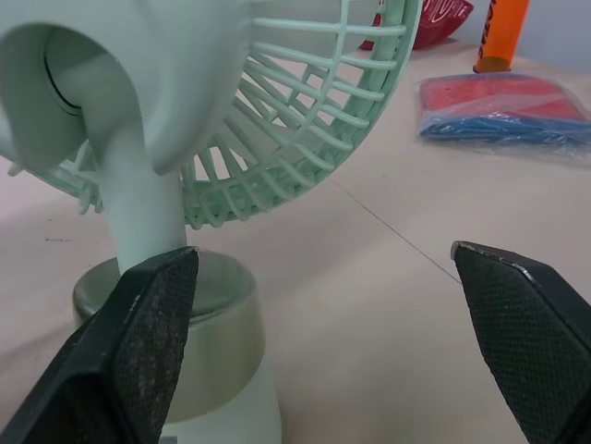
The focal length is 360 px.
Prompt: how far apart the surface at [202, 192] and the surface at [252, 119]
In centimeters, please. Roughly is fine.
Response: About 3 cm, straight-line.

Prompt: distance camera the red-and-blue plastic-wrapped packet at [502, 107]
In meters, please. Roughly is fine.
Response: The camera is 0.36 m from the red-and-blue plastic-wrapped packet at [502, 107].

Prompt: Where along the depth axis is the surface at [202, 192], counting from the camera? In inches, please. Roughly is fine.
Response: The camera is 5 in from the surface at [202, 192].

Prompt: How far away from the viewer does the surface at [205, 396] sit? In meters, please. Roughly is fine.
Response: I'd say 0.11 m.

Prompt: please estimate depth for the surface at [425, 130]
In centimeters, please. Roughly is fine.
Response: Maybe 36 cm.

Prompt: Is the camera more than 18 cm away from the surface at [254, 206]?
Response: nope

